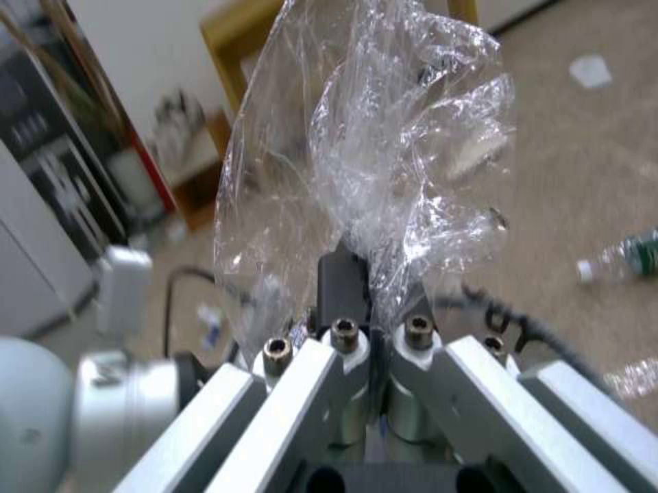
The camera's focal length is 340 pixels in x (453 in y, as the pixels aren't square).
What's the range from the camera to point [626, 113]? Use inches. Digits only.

40.4

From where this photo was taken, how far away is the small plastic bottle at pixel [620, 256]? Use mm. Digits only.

670

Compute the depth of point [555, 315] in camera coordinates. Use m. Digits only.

0.685

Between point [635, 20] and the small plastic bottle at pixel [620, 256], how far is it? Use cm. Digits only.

127.3

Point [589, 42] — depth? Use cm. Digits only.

148.5

